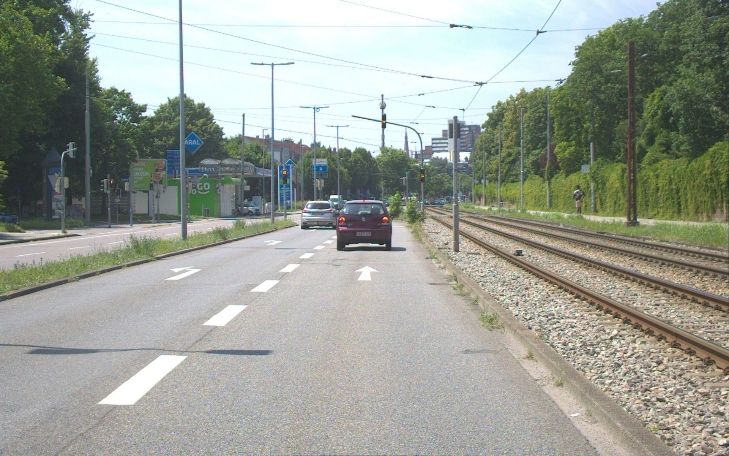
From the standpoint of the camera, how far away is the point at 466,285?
21803mm

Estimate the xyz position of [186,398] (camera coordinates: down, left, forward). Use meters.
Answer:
(1.27, 1.29, 9.54)

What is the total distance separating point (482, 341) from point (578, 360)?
7.24 feet

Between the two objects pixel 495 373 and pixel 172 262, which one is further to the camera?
pixel 172 262

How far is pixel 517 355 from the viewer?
12175 mm

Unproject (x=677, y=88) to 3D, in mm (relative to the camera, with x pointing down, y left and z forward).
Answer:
(-7201, -16998, 70052)

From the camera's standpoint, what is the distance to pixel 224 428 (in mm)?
8424

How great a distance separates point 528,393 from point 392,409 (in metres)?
1.24

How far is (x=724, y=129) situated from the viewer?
58816mm

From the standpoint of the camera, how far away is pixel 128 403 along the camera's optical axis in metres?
9.34

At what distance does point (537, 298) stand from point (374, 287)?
379cm

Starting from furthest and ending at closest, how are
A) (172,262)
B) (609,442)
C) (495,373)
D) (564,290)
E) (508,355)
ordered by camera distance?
(172,262), (564,290), (508,355), (495,373), (609,442)

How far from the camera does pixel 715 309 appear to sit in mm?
16626

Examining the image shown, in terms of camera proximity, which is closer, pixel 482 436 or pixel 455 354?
pixel 482 436

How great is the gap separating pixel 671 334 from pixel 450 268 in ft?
46.9

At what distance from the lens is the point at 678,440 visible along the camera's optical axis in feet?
25.8

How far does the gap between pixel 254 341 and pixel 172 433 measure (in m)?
5.12

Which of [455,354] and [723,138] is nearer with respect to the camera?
[455,354]

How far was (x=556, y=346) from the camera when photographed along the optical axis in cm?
1213

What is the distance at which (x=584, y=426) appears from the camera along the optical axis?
8.47 m

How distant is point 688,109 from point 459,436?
2083 inches

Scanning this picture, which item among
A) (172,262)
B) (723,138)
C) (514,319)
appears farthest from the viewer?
(723,138)

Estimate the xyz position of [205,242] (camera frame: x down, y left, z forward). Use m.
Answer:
(0.56, 4.69, 38.95)
